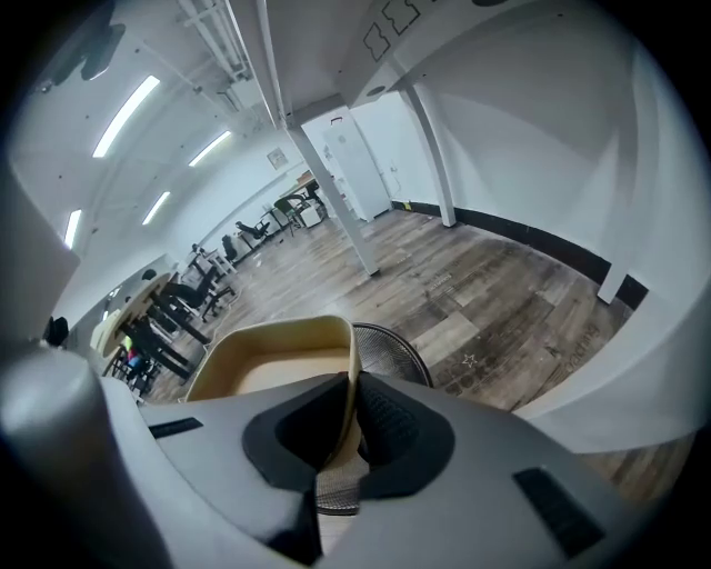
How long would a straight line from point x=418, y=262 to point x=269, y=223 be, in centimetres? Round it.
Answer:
530 cm
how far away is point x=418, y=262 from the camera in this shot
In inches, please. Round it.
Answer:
27 in
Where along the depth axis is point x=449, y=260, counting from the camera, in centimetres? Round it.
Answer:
61 cm
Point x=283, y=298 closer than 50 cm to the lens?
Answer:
nope
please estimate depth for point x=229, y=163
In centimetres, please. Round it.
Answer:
356 cm
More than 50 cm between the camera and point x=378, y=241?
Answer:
yep
